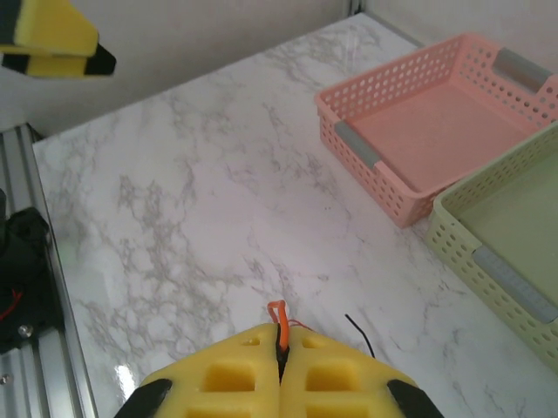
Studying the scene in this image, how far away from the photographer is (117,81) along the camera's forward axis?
25.16 inches

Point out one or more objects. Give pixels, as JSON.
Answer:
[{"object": "orange cable", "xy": [278, 318]}]

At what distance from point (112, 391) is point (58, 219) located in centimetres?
26.0

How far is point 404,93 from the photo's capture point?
0.553 m

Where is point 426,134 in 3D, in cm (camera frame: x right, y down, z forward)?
(22.4, -11.7, 52.0)

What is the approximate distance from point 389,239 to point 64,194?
0.468 metres

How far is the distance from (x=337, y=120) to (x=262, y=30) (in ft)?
1.319

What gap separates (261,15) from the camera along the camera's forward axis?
0.693 metres

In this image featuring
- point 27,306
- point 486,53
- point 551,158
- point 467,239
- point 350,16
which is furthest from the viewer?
point 350,16

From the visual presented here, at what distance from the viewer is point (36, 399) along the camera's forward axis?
0.354 metres

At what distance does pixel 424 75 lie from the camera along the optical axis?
54.7cm

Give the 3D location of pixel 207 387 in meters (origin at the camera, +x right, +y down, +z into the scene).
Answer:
(-0.015, 0.035, 0.069)

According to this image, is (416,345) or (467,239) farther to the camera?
(416,345)

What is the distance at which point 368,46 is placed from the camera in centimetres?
67.1

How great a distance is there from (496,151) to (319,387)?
1.735 feet

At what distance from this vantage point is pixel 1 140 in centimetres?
59.0

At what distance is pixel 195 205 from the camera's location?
0.480 metres

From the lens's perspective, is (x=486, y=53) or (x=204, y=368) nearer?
(x=204, y=368)
